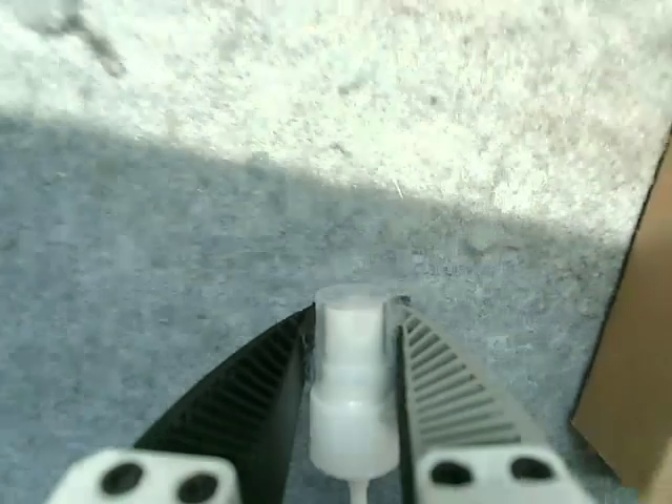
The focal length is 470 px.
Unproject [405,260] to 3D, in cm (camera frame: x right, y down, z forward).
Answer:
(2.2, 0.3, 14.8)

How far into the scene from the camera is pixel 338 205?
144mm

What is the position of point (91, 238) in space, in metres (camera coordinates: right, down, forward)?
(-0.077, -0.004, 0.150)

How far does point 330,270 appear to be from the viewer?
15.0cm

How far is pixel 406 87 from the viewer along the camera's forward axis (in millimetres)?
134

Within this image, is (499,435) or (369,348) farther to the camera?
(369,348)

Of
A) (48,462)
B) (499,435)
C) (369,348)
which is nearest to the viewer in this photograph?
(499,435)

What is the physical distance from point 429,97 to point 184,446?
0.11 m

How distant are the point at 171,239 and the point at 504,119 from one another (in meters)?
0.11

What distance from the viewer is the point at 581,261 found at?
0.479ft

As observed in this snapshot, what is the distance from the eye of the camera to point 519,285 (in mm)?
149

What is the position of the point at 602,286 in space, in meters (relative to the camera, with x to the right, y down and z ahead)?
(0.083, 0.011, 0.148)

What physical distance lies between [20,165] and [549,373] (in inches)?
7.06

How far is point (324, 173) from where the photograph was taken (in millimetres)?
142

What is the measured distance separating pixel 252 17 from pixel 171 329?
3.90 inches

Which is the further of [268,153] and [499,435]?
[268,153]

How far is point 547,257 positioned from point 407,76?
69 mm

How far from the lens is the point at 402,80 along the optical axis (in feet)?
0.44

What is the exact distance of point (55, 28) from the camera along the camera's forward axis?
13.3 centimetres

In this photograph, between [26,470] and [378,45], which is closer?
[378,45]

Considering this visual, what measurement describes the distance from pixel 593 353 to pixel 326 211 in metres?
0.10

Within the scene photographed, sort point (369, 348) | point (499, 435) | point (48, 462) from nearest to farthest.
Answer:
point (499, 435)
point (369, 348)
point (48, 462)

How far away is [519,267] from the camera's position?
0.15 meters
